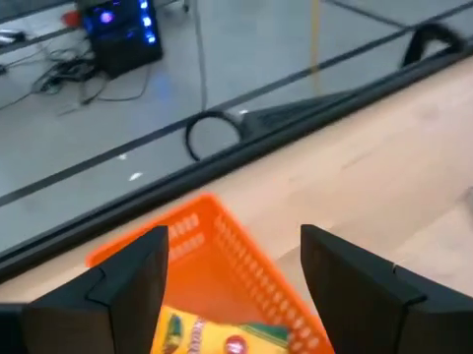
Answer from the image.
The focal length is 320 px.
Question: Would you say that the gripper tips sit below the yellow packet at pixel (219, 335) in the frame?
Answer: no

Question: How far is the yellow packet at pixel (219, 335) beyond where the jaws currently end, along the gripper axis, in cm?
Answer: roughly 7 cm

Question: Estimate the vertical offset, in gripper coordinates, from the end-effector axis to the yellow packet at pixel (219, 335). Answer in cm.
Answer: 12 cm down

